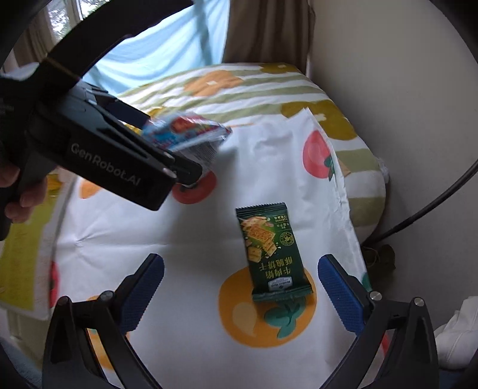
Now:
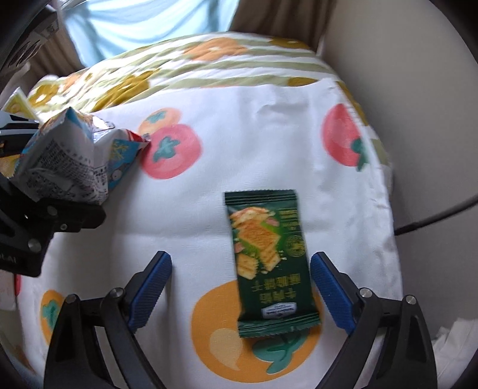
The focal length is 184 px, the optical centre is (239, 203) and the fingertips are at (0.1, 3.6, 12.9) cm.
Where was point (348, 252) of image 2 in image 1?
[325, 237]
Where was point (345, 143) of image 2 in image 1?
[320, 161]
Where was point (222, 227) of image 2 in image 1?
[236, 231]
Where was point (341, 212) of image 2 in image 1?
[319, 212]
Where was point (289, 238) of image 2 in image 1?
[281, 234]
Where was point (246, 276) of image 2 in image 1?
[254, 260]
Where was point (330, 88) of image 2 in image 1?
[308, 118]
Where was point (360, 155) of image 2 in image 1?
[330, 168]
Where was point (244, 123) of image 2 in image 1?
[244, 158]
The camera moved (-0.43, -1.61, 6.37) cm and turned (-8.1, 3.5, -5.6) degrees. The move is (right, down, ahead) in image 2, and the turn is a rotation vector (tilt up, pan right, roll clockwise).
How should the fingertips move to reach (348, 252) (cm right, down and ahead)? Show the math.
Match in image 1: (325, 237)
Lens distortion: too large to triangulate
Depth by eye ≈ 11.6 cm
Right of the camera ≈ 8.2 cm
Down from the camera ≈ 3.6 cm
Offset = (right, down, depth) − fingertips = (8.2, 3.6, 11.6) − (0.1, 3.6, 12.9) = (8.1, 0.0, -1.3) cm
Between the fingers? no
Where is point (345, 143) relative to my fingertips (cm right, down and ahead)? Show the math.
Match in image 1: (320, 161)
Lens distortion: too large to triangulate
Depth by eye ≈ 14.1 cm
Right of the camera ≈ 9.7 cm
Down from the camera ≈ -5.5 cm
Offset = (right, down, depth) − fingertips = (9.7, -5.5, 14.1) − (0.1, 3.6, 12.9) = (9.6, -9.1, 1.2) cm
Between the fingers? no
